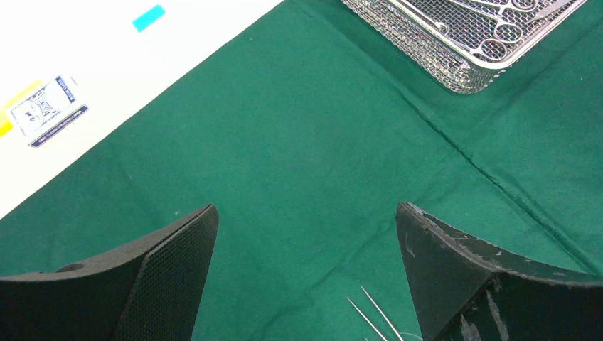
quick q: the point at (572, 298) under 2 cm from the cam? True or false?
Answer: False.
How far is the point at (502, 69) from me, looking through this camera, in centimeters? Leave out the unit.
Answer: 28.0
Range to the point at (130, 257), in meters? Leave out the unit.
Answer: 0.081
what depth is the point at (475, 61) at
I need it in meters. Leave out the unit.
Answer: 0.280
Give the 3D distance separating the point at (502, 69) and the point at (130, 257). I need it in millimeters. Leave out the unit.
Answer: 324
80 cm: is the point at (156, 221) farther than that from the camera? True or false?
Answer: False.
